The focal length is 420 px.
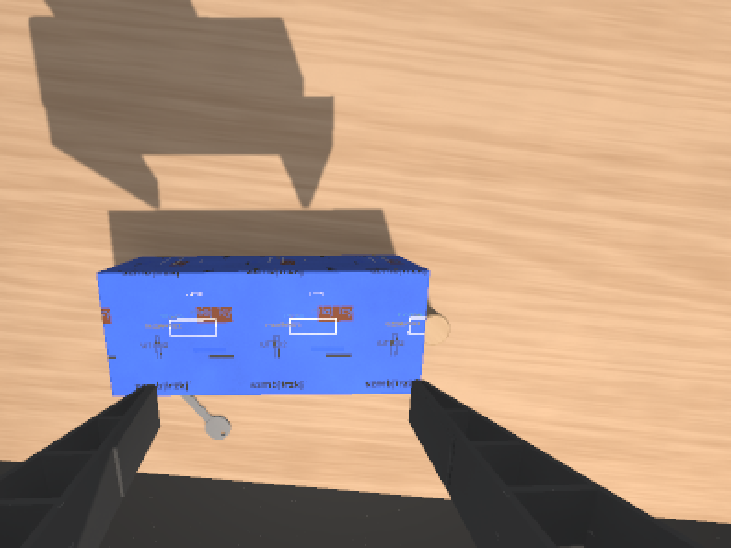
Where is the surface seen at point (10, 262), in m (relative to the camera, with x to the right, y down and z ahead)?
(-0.266, -0.009, 0.276)

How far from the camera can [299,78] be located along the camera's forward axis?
0.299 meters

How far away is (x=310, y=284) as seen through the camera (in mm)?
241

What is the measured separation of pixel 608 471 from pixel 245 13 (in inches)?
18.26

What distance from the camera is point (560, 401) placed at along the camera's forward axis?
37.6cm

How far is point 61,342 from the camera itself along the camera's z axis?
291 mm

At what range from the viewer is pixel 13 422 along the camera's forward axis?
291mm

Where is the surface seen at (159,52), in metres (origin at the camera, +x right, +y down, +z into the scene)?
(-0.140, -0.145, 0.279)

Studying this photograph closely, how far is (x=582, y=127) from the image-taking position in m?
0.341

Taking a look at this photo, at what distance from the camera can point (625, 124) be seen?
0.347m

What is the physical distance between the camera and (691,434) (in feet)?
1.324
